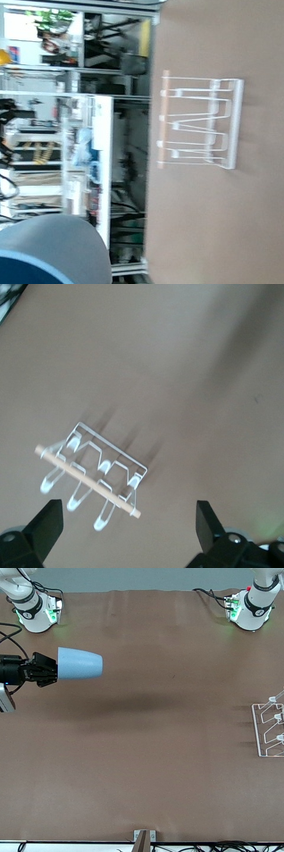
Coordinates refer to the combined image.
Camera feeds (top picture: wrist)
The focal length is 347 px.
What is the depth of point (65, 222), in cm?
17.0
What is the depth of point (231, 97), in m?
0.90
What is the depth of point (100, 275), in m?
0.15
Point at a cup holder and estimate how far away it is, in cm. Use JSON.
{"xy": [199, 124], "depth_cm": 108.5}
